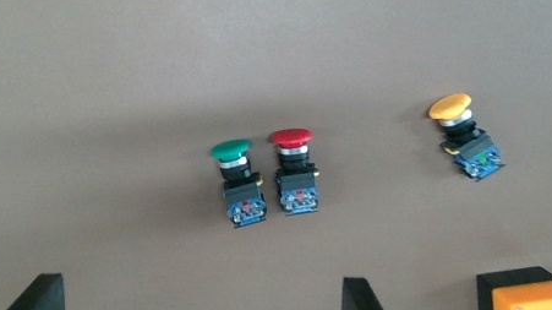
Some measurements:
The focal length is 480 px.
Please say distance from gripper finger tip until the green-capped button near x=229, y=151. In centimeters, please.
About 28.3 cm

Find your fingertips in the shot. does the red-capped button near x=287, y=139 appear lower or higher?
Higher

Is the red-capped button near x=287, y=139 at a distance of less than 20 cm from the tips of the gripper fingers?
No

